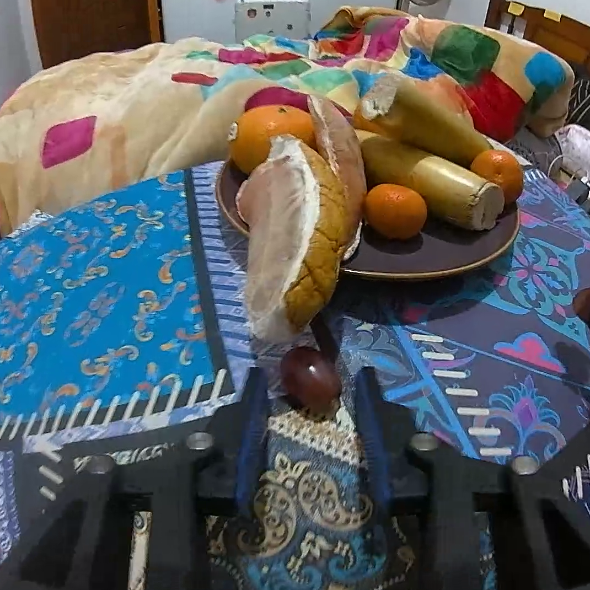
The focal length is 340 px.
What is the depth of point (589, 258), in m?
0.193
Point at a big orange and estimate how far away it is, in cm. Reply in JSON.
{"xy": [497, 166], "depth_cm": 17.4}
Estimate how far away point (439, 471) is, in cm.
6.5
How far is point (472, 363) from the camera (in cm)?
13.9
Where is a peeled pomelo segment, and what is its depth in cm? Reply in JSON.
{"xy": [298, 220], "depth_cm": 11.7}
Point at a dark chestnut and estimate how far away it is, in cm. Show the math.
Pixel: (310, 377)
Edges: (284, 355), (334, 400)
Size in pixels = √((334 - 284)² + (400 - 355)²) = 67 px
Physical size ≈ 2.5 cm
Depth = focal length · physical size / size in pixels = 340 · 2.5 / 67 = 12.7 cm
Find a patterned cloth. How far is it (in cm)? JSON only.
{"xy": [494, 363], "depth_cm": 13.9}
